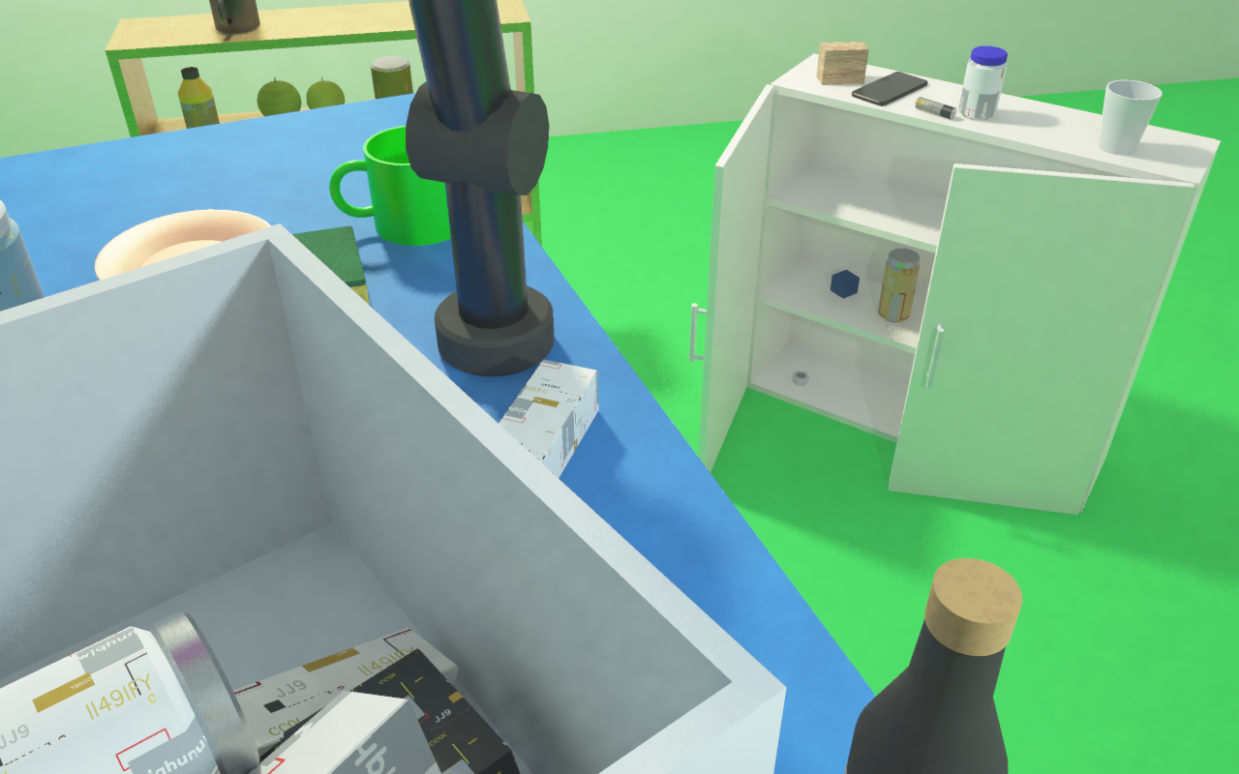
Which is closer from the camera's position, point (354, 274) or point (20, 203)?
point (354, 274)

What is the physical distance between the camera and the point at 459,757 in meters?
0.464

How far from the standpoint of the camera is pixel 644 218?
303.1cm

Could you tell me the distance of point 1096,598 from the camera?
6.256 ft

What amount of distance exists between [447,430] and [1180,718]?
1646mm

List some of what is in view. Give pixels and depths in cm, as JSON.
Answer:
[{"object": "mug", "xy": [396, 193], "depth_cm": 99.2}]

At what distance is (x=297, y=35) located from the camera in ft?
6.248

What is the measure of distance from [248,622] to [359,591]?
0.222 feet

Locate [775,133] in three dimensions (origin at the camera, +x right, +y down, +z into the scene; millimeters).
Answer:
(298, -482, 2042)

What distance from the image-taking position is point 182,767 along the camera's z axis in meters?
0.383

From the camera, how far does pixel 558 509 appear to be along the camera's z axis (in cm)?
41.9

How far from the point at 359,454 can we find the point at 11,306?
1.176 feet

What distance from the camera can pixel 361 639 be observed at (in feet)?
2.108

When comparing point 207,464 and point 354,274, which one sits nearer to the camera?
point 207,464

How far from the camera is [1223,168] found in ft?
10.765

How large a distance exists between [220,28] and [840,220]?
118.7 cm

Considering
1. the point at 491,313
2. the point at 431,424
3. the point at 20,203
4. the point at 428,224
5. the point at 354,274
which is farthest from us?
the point at 20,203

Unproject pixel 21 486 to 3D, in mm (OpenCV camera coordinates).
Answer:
(-317, 53, 570)
